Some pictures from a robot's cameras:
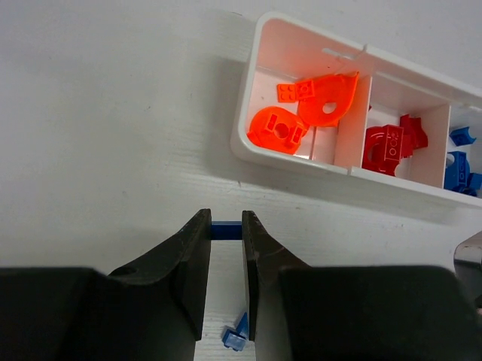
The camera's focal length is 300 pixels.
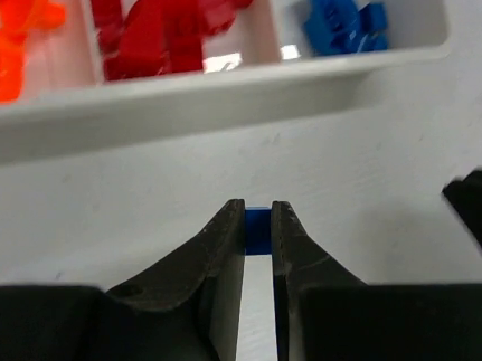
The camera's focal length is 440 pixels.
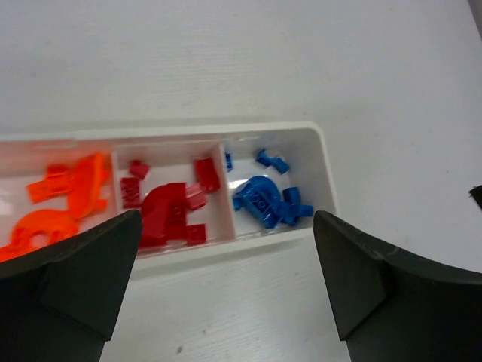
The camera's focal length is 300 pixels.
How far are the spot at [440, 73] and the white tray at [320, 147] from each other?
Just about 313 mm.
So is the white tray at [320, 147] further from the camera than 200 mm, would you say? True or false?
True
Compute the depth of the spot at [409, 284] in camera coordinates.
Its depth is about 69 mm.
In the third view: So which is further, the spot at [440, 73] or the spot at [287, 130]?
The spot at [440, 73], I'd say.
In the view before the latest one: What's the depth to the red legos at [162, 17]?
Roughly 213 mm.
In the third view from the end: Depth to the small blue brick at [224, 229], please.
About 142 mm from the camera.
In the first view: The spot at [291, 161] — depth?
That's 194 mm.
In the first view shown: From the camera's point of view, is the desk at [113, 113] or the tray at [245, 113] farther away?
The desk, I'd say.
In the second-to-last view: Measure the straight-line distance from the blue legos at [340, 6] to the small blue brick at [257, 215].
About 154 mm apart.
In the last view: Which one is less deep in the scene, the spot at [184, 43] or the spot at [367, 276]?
The spot at [367, 276] is the nearer one.
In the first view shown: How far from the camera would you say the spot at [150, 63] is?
Roughly 230 mm from the viewpoint.
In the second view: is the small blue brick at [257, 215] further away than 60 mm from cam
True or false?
True
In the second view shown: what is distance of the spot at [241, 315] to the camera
It's 251 mm away.
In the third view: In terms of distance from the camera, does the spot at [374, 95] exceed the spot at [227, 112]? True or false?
True
